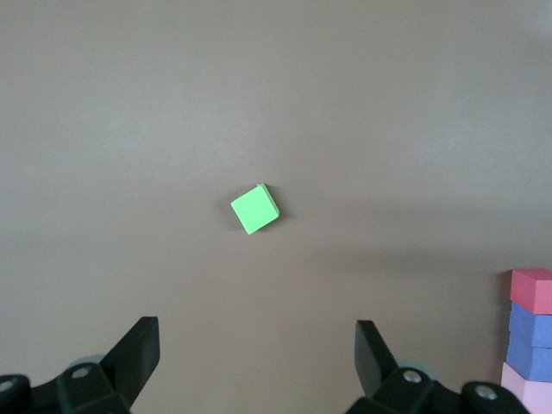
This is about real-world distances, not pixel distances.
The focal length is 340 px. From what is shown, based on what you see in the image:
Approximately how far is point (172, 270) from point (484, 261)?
1.897ft

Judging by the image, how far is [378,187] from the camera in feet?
1.957

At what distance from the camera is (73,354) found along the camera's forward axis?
66.4 cm

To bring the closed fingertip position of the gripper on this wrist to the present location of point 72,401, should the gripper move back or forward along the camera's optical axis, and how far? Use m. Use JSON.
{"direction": "back", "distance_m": 0.071}

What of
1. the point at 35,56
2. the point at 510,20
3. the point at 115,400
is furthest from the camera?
the point at 35,56

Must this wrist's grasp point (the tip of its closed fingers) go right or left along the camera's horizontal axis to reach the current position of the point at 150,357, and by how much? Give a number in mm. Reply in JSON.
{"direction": "left", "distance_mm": 45}

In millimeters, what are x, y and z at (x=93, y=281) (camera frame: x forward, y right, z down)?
(642, -358, 137)

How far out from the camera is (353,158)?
0.591 meters

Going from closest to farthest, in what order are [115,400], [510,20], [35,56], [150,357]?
[115,400] < [150,357] < [510,20] < [35,56]

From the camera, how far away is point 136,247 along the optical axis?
2.065 feet

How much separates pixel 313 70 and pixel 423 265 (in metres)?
0.401

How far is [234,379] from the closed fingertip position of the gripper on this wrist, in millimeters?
570

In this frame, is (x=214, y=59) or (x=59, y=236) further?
(x=59, y=236)

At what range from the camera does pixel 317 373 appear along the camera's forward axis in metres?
0.649

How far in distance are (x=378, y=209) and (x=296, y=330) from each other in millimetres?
277

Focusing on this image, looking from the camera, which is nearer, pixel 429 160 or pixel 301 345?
pixel 429 160

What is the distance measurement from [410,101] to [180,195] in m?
0.439

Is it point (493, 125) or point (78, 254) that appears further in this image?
point (78, 254)

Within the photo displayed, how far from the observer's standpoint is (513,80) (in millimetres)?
564

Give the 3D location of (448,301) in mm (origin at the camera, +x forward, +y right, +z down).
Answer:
(620, 318, 169)

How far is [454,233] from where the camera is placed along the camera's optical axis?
60.3 centimetres

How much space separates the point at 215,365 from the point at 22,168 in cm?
52.2

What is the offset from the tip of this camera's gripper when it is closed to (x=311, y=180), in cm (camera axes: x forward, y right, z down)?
(43.6, 7.0, -11.6)

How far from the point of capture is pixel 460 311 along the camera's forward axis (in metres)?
0.622

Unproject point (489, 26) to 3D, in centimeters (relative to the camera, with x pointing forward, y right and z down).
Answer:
(55.5, 35.3, -30.9)

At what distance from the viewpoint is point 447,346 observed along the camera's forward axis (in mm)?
632

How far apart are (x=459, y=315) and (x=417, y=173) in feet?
0.917
